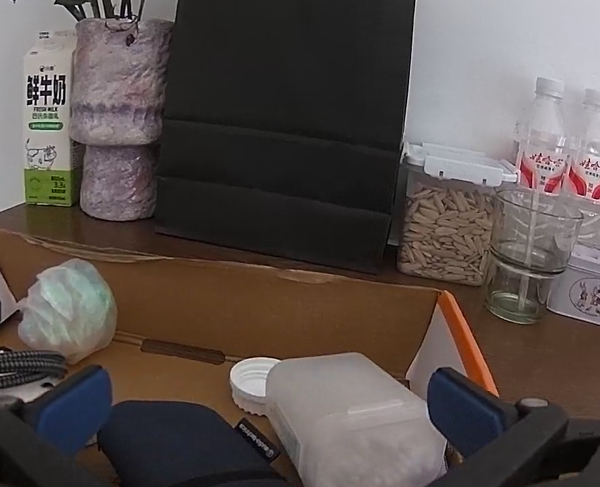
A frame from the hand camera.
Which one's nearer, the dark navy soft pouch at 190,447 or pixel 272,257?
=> dark navy soft pouch at 190,447
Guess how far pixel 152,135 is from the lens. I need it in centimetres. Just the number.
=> 54.4
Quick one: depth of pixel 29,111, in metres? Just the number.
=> 0.565
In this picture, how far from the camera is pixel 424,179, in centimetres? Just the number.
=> 47.5
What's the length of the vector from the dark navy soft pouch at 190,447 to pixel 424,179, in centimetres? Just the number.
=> 36.4
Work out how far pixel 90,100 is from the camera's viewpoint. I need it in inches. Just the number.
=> 20.1
